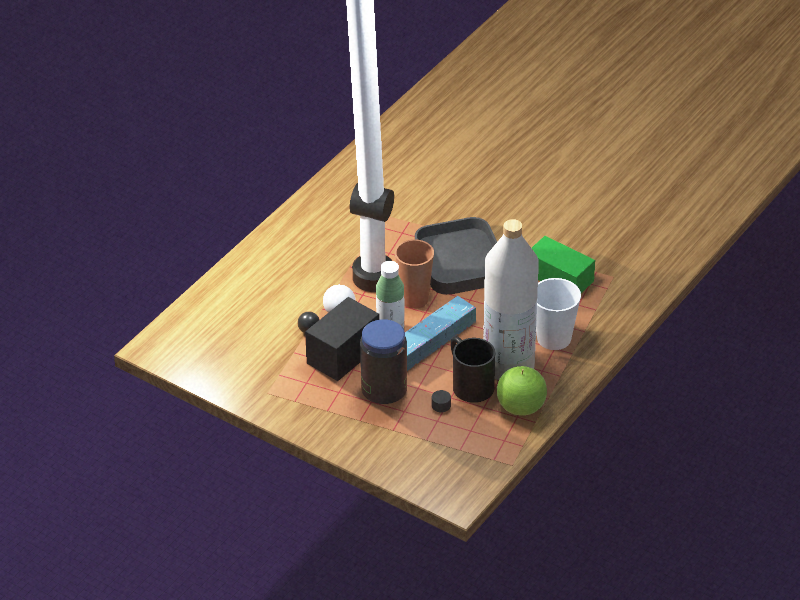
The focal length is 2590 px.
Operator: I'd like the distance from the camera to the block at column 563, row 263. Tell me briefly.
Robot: Looks like 14.8 feet.
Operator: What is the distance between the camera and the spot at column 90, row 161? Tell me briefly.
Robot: Around 20.1 feet.
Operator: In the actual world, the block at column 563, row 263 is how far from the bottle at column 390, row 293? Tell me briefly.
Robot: Roughly 1.1 feet in a straight line.
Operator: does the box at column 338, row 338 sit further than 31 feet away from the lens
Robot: no
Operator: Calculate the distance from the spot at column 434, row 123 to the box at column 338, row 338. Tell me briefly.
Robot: That's roughly 2.3 feet.
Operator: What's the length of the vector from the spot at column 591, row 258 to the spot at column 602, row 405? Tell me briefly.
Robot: I'd say 3.4 feet.
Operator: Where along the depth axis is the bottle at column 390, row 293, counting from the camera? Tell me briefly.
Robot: The bottle at column 390, row 293 sits about 14.4 feet away.
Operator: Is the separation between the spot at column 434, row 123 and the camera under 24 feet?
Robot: yes
